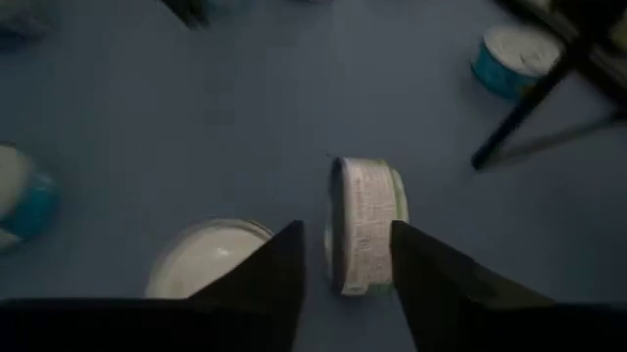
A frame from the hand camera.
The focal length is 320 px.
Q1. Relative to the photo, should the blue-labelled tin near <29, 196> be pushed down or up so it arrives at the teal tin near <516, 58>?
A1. up

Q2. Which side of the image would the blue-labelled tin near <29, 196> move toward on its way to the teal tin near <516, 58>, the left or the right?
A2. right

